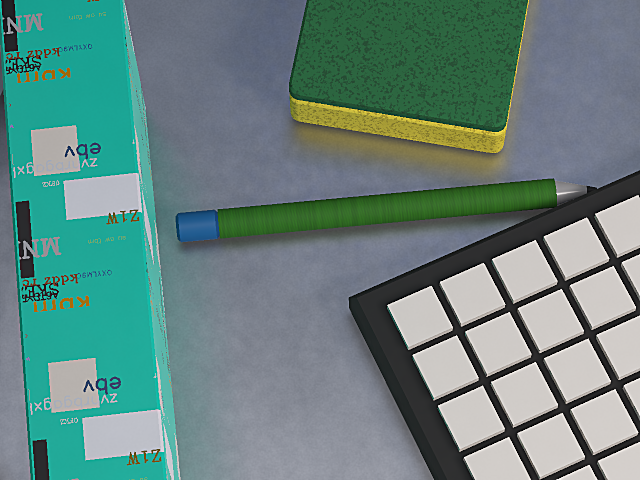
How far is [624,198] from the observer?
0.80 metres

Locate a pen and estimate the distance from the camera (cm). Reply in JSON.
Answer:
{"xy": [375, 209], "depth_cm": 80.0}

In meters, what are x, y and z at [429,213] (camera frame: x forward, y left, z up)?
(0.801, -0.037, 0.009)

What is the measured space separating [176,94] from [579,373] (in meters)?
0.17

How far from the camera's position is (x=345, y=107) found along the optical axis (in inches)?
31.63

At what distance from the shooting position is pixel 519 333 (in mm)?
775

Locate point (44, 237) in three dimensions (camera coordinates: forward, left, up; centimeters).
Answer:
(71.1, 8.2, 0.1)

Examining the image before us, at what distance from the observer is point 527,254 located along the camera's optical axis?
78.5 cm

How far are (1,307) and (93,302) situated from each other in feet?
0.34

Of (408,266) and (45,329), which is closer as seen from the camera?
(45,329)

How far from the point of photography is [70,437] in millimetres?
688

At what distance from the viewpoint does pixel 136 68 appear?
0.79 m

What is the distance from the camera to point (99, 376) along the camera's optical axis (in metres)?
0.69

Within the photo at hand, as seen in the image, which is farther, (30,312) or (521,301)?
(521,301)

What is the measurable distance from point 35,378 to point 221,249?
12.7 centimetres

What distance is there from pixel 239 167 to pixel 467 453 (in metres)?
0.13

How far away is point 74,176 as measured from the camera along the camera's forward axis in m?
0.72

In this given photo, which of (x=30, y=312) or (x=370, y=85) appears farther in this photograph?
(x=370, y=85)
